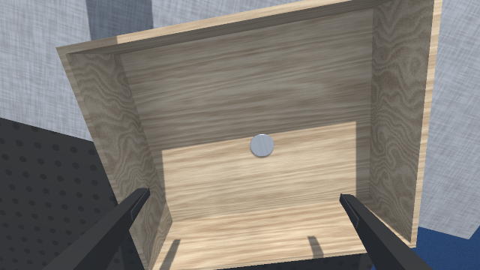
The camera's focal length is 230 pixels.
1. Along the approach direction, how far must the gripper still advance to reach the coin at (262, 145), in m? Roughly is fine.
0.08 metres
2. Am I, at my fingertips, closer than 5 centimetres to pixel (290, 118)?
no
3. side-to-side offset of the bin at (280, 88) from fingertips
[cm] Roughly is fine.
right by 3 centimetres
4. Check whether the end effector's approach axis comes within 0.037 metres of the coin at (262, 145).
yes
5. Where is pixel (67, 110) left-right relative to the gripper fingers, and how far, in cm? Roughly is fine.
left by 16 centimetres
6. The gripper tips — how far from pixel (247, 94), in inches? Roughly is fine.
4 inches
